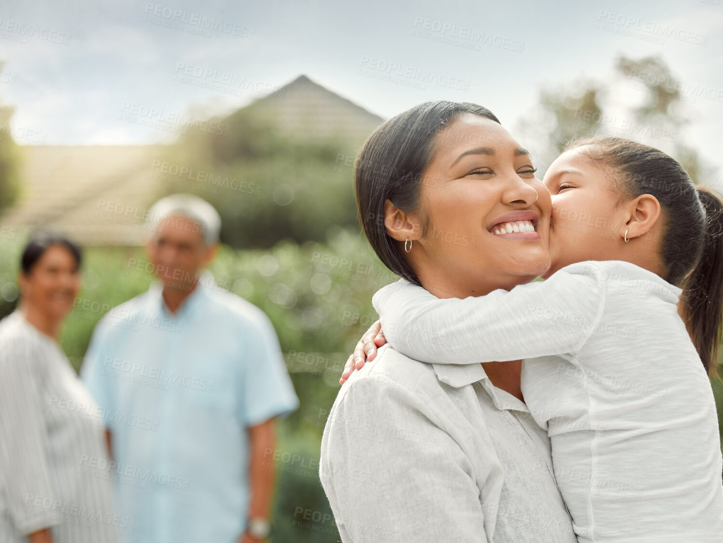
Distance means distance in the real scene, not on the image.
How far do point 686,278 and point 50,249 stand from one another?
3.25 metres

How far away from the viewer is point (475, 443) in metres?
1.20

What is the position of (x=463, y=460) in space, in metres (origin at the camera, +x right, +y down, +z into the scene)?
(0.18, 0.33, 1.15)

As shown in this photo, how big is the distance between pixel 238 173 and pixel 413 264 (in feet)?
32.6

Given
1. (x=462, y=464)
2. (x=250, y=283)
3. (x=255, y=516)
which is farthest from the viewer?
(x=250, y=283)

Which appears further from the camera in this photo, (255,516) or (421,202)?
(255,516)

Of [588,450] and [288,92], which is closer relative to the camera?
[588,450]

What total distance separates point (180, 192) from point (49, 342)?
8.30 m

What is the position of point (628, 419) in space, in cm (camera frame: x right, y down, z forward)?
(53, 29, 130)

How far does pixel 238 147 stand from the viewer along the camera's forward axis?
39.3 ft

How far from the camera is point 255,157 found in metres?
11.9

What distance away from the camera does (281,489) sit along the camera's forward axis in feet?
13.9

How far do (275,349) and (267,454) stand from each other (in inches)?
22.9

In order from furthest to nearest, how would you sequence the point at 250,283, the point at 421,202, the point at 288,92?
1. the point at 288,92
2. the point at 250,283
3. the point at 421,202

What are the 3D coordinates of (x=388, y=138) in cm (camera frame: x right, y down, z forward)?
(6, -30, 148)

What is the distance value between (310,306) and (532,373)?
4.02m

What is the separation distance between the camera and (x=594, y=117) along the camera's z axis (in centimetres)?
687

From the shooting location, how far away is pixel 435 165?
142cm

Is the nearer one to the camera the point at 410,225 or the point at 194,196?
the point at 410,225

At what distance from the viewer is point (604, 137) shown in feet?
5.59

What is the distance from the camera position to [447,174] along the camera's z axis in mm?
1409

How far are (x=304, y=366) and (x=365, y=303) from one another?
699mm

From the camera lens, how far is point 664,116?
21.4 ft
